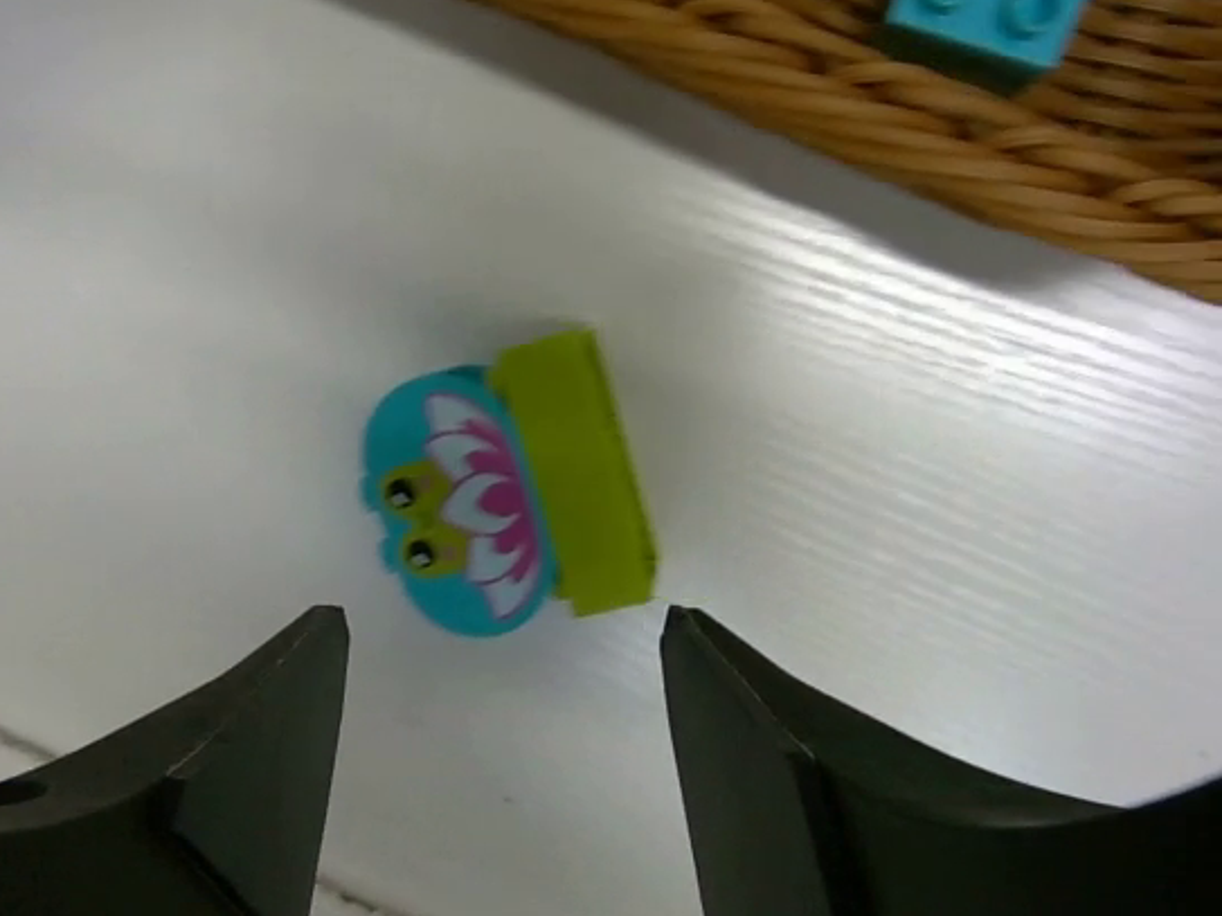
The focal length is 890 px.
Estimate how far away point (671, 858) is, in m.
0.247
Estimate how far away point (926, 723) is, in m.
0.225
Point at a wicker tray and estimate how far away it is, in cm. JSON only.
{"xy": [1099, 163], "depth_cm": 14.1}
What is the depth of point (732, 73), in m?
0.147
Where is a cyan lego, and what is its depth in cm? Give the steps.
Pixel: (989, 16)
Endpoints: (887, 20), (1076, 20)
Span in pixels = 1076 - 887 = 189 px
Actual span ≈ 3.3 cm
Distance = focal length · actual span / span in pixels = 890 · 3.3 / 189 = 15.5 cm
